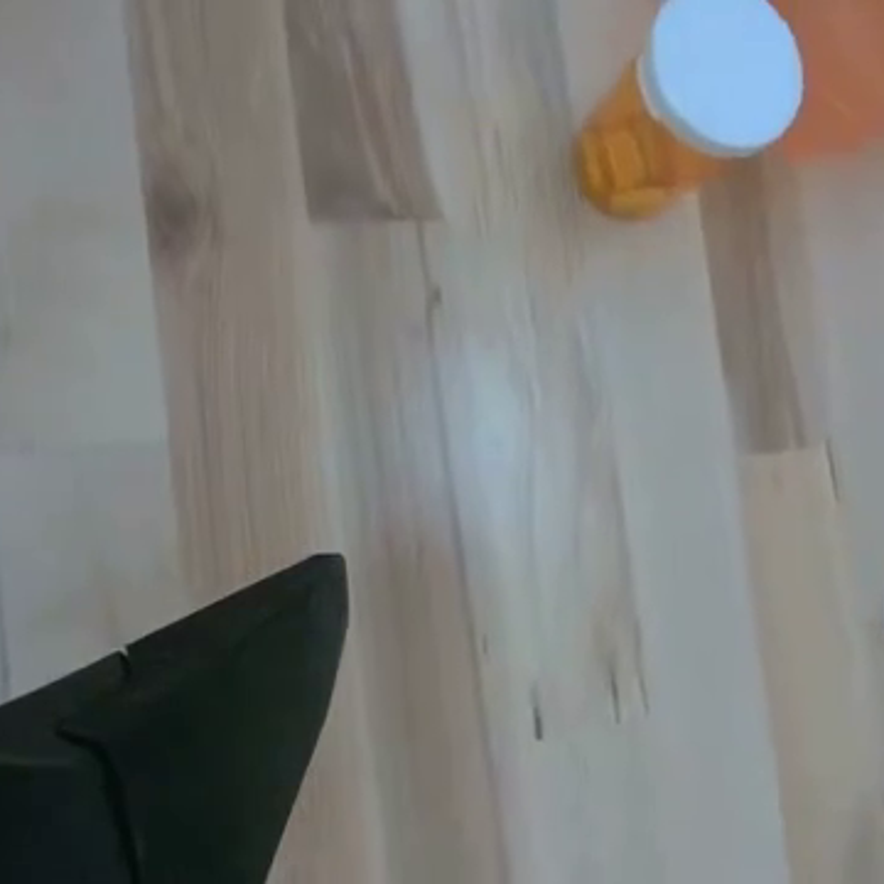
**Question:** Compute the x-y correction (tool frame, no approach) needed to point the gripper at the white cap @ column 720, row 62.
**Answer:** right 3.4 cm, up 7.7 cm

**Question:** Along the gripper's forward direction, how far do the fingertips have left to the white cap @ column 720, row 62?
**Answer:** 13.1 cm

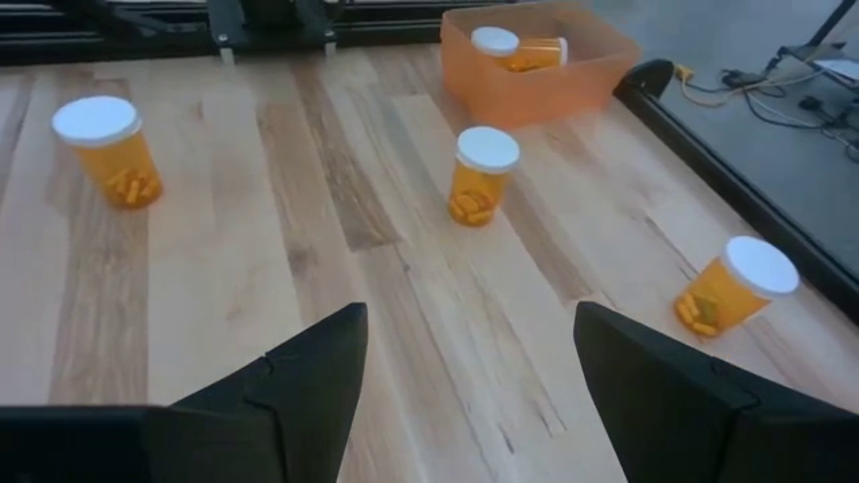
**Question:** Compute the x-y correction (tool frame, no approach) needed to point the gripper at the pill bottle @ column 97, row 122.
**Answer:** left 22.2 cm, up 3.2 cm

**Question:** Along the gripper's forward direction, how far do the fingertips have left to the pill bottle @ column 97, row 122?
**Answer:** 18.3 cm

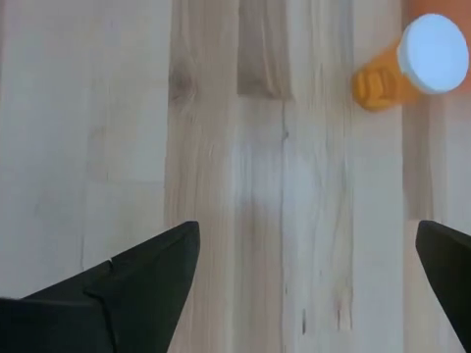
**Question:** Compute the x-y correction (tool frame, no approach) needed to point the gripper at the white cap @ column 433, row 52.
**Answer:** right 7.8 cm, up 6.0 cm

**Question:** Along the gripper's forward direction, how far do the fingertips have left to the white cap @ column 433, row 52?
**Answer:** 9.9 cm

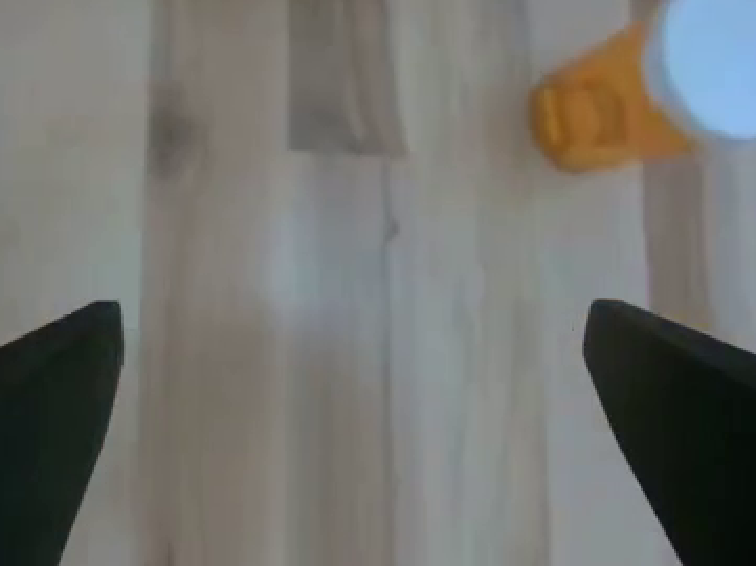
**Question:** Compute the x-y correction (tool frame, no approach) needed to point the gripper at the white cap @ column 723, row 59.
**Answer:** right 10.3 cm, up 3.1 cm

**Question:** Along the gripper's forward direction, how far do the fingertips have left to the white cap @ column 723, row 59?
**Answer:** 8.3 cm

